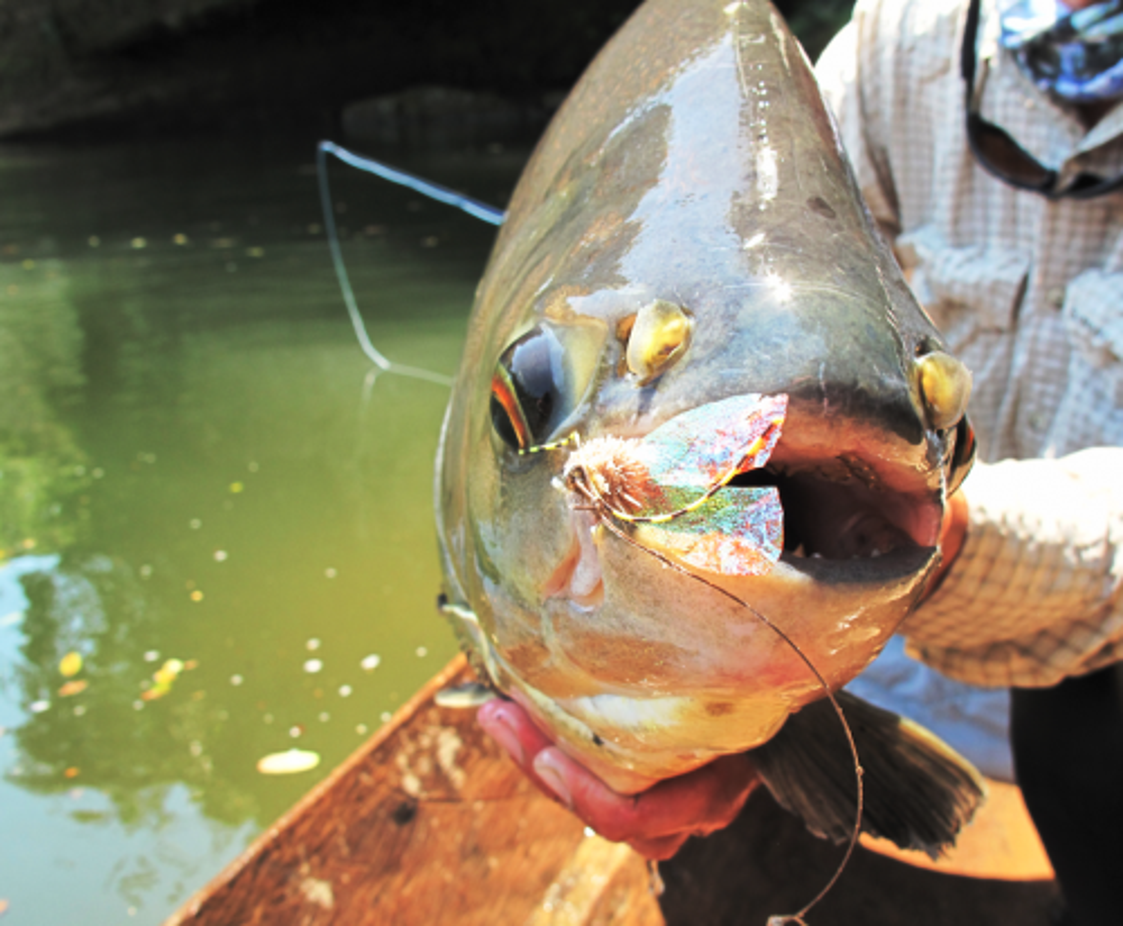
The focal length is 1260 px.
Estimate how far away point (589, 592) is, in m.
0.264
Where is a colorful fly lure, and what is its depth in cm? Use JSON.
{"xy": [695, 484], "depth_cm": 23.4}
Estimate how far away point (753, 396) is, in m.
0.232
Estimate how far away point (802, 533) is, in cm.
25.8
